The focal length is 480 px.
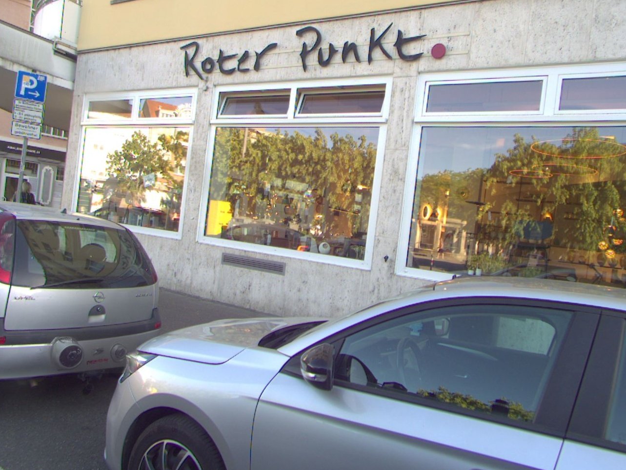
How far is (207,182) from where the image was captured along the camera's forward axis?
8236 mm

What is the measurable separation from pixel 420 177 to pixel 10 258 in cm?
492

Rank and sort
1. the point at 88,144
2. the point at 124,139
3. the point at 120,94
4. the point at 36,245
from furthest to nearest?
the point at 124,139 > the point at 88,144 > the point at 120,94 > the point at 36,245

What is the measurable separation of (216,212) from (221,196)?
1.00 feet

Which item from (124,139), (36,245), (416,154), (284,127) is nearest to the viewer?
(36,245)

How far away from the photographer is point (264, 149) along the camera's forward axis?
17444 millimetres

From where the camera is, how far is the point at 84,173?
10157mm

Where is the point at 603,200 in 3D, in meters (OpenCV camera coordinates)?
(8.77, -1.02, 14.56)

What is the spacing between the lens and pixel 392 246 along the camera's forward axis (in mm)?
6452

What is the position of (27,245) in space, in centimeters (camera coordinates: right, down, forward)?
(-197, 7, 330)

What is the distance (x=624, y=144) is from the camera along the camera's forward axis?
20.5 ft

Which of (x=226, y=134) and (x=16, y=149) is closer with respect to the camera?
(x=226, y=134)

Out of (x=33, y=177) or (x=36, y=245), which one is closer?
(x=36, y=245)

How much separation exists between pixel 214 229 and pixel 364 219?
1941cm

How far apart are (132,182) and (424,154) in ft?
24.2

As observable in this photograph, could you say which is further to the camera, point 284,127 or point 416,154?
point 284,127

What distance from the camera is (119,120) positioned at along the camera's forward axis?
427 inches

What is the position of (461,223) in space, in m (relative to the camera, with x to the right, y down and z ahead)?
(3.50, -0.25, 11.35)

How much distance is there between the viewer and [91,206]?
10370mm

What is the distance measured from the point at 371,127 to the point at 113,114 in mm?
6683

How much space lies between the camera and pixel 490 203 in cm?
1912

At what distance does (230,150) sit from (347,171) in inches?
181

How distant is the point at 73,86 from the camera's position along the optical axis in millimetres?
10251
